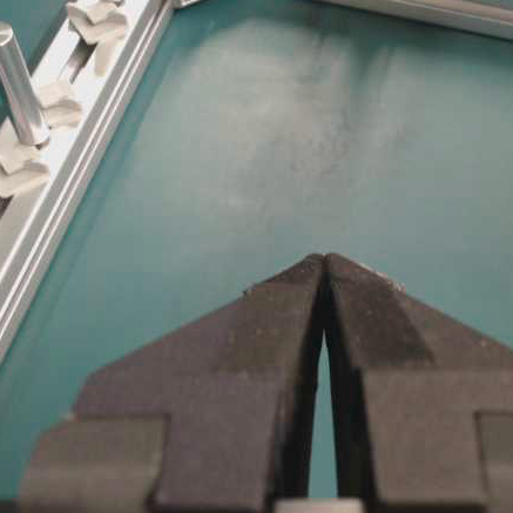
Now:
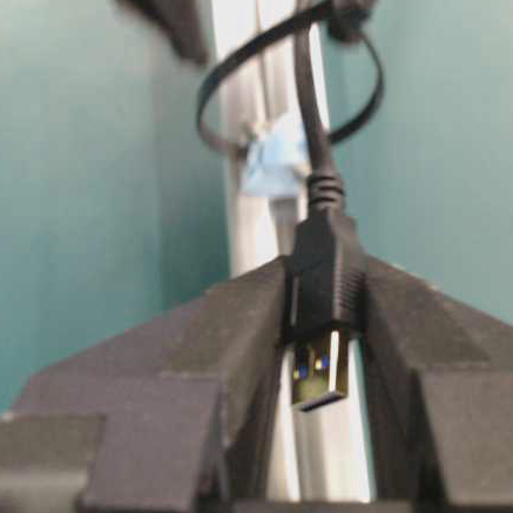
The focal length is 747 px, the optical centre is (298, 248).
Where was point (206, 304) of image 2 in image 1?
on the gripper
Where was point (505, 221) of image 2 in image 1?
out of view
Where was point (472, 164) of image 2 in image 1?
out of view
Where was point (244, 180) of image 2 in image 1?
out of view
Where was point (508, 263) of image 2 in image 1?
out of view
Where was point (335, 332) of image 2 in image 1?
moved
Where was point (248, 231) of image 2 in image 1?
out of view
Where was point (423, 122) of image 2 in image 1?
out of view
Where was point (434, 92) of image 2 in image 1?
out of view
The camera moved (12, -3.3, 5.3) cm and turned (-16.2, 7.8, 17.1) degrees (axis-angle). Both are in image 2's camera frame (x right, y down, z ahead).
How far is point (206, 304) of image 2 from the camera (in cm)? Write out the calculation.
Same point in image 1: it moves with the camera, so can't triangulate
Depth by eye ≈ 11.4 cm
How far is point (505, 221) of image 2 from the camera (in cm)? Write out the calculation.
Same point in image 1: out of view, so can't triangulate
Depth by eye ≈ 23.4 cm
